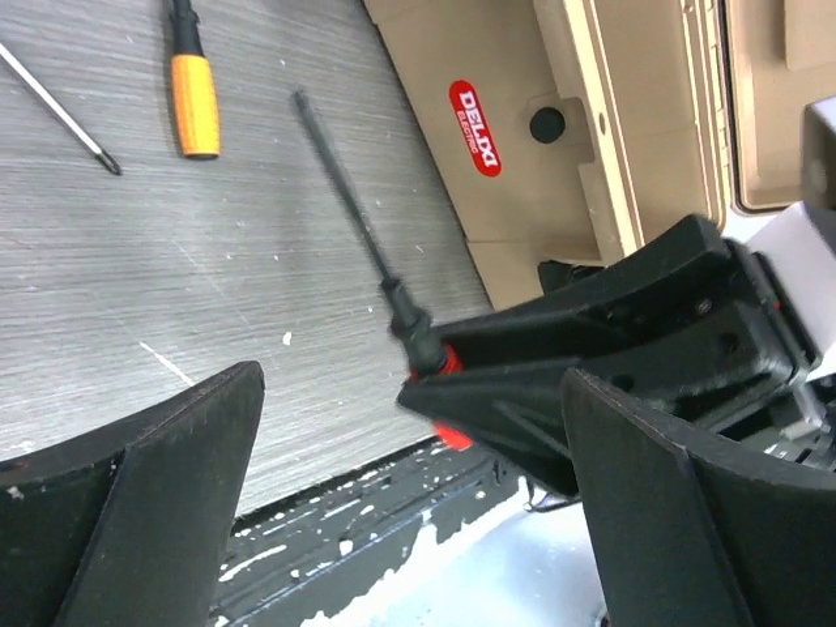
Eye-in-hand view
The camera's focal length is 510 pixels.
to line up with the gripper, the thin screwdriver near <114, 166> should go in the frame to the right.
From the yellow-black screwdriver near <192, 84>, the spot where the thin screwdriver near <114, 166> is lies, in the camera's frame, 1.5 inches left, 1.9 inches down and 0.4 inches back.
